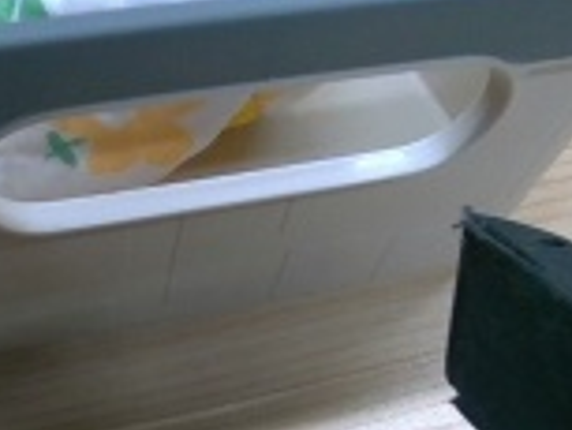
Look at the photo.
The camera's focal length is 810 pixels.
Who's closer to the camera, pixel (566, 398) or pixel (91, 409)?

pixel (566, 398)

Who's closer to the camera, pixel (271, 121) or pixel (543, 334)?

pixel (543, 334)

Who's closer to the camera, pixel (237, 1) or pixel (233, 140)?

pixel (237, 1)

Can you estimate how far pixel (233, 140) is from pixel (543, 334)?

about 136 millimeters

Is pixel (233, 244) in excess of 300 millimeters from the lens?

no

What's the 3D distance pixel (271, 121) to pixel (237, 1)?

about 118 millimeters

